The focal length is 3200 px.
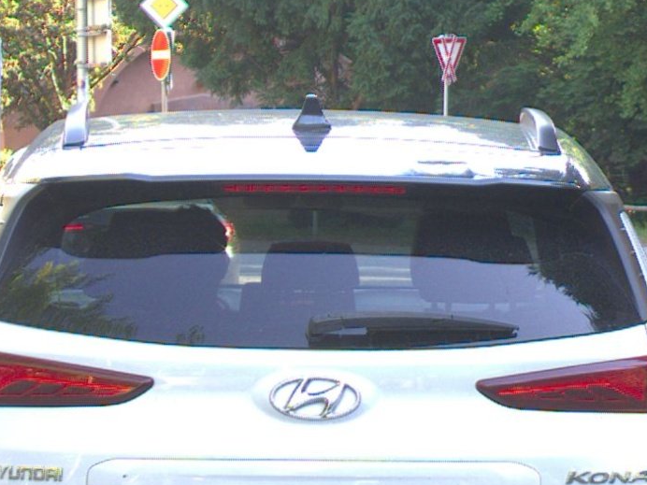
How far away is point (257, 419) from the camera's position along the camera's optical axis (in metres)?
5.50

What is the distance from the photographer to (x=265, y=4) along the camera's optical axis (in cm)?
5195

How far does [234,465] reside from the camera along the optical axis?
18.0 feet

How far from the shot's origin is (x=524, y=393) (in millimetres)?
5559

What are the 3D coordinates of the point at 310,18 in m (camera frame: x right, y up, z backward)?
(-0.21, 3.64, -52.35)

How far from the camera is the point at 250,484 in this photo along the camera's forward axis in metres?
5.47

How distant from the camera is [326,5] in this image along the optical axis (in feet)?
170

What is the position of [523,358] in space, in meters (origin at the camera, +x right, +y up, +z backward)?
(0.35, -0.20, -5.59)

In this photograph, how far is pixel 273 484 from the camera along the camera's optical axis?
5463mm

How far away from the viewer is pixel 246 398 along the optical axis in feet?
17.6

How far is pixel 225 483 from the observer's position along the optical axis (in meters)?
5.48
